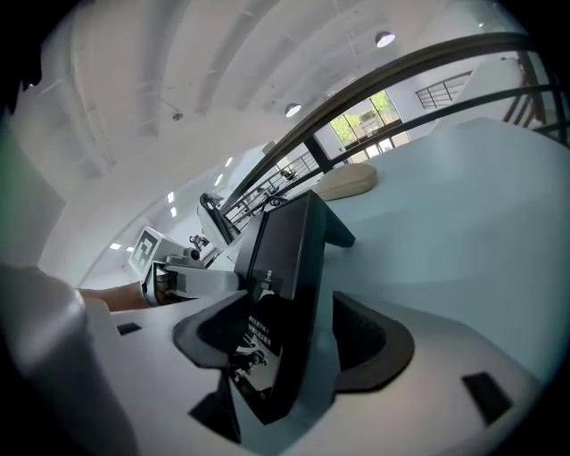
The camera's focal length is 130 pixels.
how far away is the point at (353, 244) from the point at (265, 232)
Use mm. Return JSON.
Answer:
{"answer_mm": 124}
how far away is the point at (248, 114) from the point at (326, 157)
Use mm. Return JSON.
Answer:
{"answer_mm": 5082}
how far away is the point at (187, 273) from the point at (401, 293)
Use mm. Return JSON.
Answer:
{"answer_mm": 222}
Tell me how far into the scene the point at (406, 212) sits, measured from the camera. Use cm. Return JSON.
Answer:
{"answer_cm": 14.9}
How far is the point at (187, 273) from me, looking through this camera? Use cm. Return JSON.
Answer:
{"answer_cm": 13.3}
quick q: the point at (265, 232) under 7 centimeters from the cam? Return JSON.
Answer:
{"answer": false}
